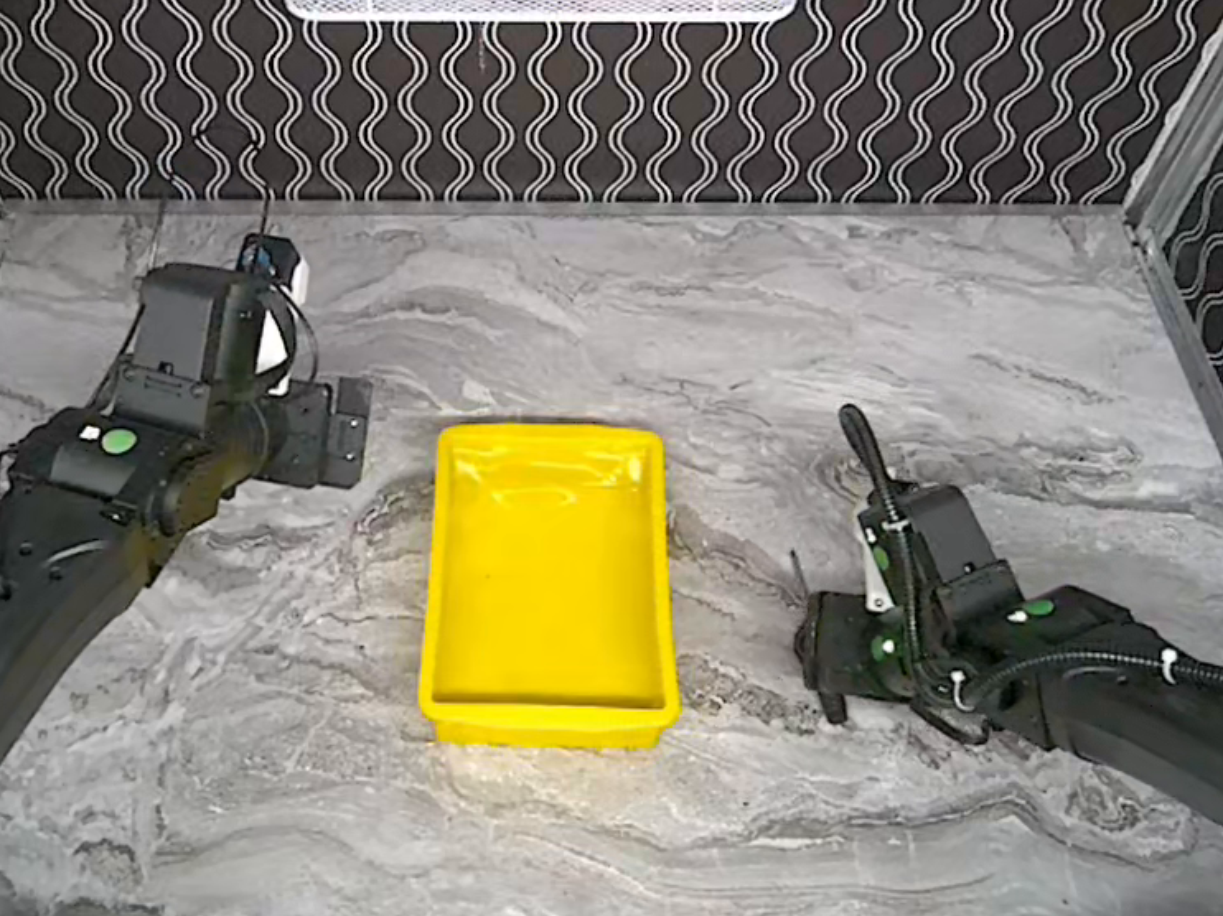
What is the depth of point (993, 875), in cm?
83.7
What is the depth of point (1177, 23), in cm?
110.3
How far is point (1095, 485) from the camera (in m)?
1.036
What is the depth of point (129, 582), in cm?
55.3
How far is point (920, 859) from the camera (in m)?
0.846
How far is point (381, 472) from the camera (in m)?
1.038
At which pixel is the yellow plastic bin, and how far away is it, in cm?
(549, 618), 95.7 cm
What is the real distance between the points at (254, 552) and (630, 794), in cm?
34.8
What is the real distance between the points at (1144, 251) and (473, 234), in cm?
68.2
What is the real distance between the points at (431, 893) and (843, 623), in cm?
33.2
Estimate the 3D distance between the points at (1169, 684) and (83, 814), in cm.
69.4
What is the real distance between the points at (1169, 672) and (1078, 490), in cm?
49.8
